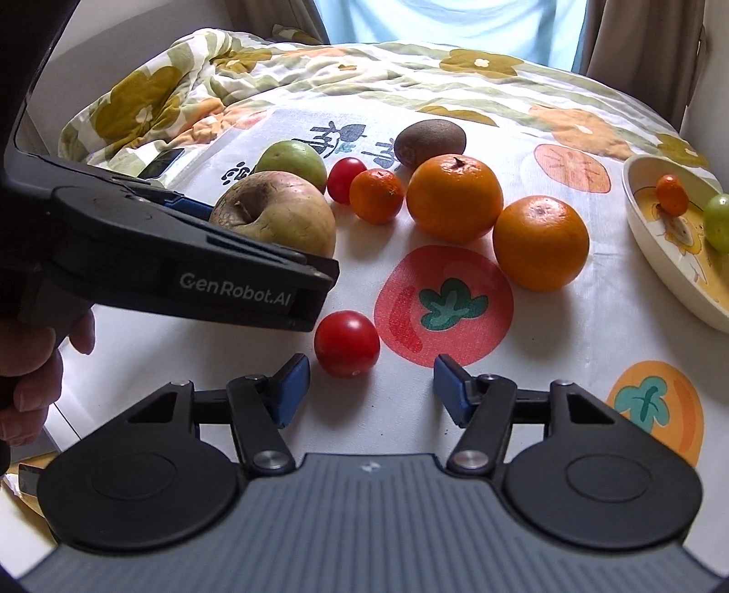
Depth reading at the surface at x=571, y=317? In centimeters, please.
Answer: roughly 17.3 cm
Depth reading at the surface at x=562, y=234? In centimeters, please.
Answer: roughly 15.8 cm
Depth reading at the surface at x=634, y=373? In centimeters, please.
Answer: roughly 14.6 cm
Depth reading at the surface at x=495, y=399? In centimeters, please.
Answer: roughly 8.2 cm
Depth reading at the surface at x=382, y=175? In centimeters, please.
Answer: roughly 21.0 cm
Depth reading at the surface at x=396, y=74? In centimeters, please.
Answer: roughly 88.8 cm
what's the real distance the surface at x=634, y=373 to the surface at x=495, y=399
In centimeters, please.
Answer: roughly 13.7 cm
